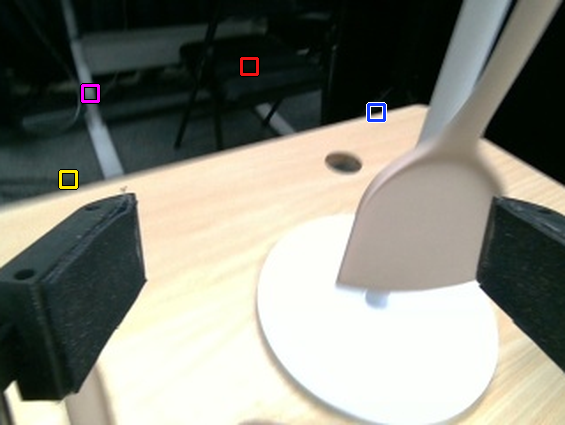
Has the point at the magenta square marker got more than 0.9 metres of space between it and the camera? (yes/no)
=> Yes
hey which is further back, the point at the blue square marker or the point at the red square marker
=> The point at the blue square marker
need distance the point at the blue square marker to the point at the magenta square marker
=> 1.14 metres
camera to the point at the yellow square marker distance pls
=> 1.41 metres
